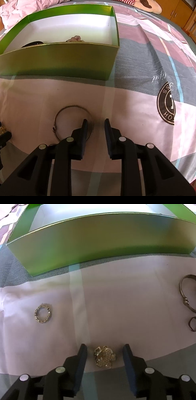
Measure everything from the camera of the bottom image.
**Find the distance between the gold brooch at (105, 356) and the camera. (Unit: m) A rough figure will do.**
Estimated at 0.12 m.

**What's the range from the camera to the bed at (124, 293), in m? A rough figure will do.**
I'd say 0.14 m.

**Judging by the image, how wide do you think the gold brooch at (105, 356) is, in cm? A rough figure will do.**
2 cm wide.

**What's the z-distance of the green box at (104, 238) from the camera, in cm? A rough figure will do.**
Close to 12 cm.

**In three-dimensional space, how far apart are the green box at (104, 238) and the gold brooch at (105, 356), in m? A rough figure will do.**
Estimated: 0.13 m.

